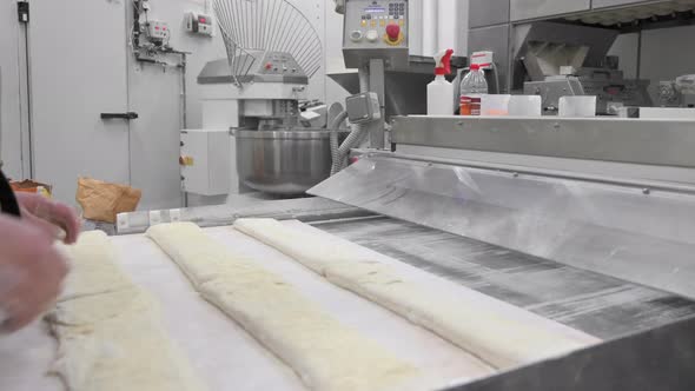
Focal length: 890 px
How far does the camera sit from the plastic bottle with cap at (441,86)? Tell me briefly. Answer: 4.02 meters.
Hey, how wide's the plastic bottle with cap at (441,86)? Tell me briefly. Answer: About 0.11 meters.
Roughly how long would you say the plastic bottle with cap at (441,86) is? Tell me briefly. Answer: Roughly 0.29 meters.
